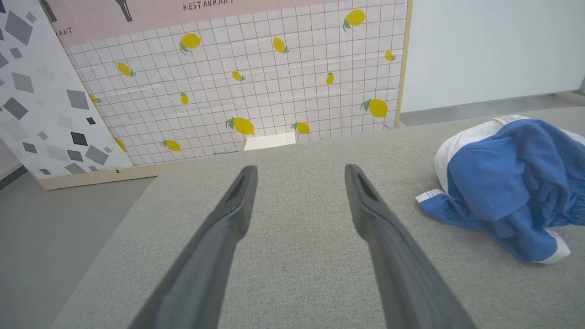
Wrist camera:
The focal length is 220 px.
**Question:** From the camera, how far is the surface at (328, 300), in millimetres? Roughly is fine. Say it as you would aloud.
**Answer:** Two hundred seven millimetres.

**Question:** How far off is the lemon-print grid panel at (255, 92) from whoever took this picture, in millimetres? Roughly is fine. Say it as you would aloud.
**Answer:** Eight hundred sixty-five millimetres.

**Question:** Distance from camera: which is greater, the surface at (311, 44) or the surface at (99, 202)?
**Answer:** The surface at (99, 202).

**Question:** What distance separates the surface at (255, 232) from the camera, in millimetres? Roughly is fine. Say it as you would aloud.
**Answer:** Two hundred eighty-two millimetres.

